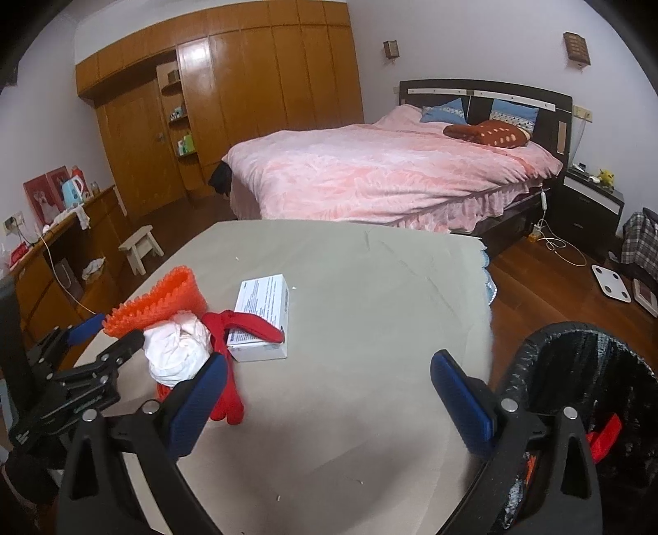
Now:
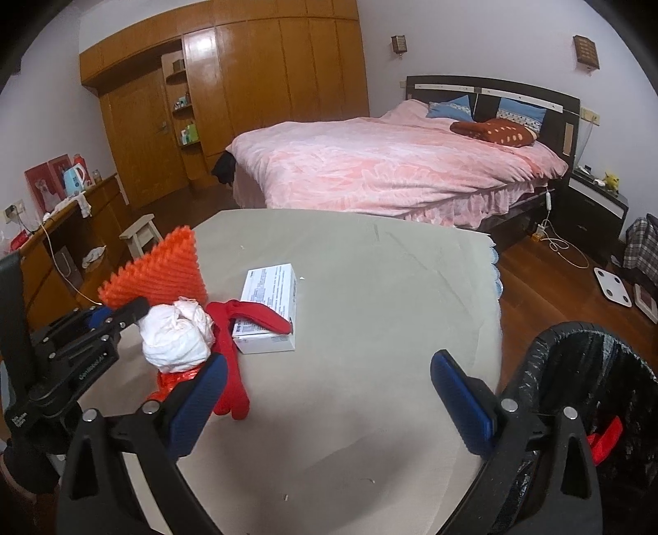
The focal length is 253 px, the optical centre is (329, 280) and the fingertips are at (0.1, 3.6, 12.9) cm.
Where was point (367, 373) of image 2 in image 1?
[360, 379]
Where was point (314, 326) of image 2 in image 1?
[308, 334]
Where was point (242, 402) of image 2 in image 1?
[237, 408]
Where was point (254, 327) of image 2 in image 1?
[247, 336]
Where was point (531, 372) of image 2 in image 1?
[519, 374]
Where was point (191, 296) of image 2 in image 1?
[188, 308]
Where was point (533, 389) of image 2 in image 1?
[520, 391]
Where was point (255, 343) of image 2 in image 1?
[248, 352]
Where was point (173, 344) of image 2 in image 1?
[183, 365]
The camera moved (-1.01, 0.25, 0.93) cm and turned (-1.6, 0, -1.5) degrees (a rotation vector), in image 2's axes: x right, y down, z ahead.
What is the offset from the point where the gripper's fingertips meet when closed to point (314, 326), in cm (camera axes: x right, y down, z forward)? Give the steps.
Match in image 1: (308, 334)
Lens distortion: small
With the camera's turn undone = (308, 334) rotated by (1.6, 0, 1.5) degrees = (307, 326)
Shift in x = 307 - 314 = -7 px, too small to triangulate
Estimated depth ~ 26.1 cm
Right of the camera = (x - centre x) * depth / focal length = (314 - 329) * 26.1 / 253 = -1.5 cm
Down from the camera = (y - centre y) * depth / focal length = (326 - 280) * 26.1 / 253 = 4.7 cm
Offset = (right, down, depth) - fingertips = (-1.5, 4.7, 26.1) - (0.1, 3.6, 12.9) = (-1.6, 1.1, 13.2) cm
Is that point where the fingertips would close? no
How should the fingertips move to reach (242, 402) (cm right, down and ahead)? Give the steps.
Match in image 1: (237, 408)
Lens distortion: too large to triangulate
Estimated depth ~ 17.4 cm
Right of the camera ~ -6.8 cm
Down from the camera ~ 9.5 cm
Offset = (right, down, depth) - fingertips = (-6.8, 9.5, 17.4) - (0.1, 3.6, 12.9) = (-6.9, 5.9, 4.5) cm
Is that point where the fingertips would close? no
